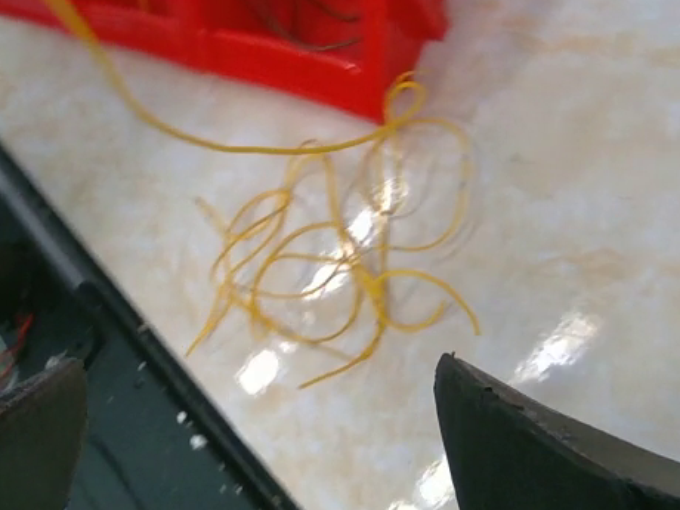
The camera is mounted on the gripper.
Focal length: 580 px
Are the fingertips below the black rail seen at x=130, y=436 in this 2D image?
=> no
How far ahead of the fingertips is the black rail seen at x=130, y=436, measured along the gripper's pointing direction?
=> 8.1cm
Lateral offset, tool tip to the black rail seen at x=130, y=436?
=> 8.7cm to the left
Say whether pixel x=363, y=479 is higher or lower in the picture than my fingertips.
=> lower
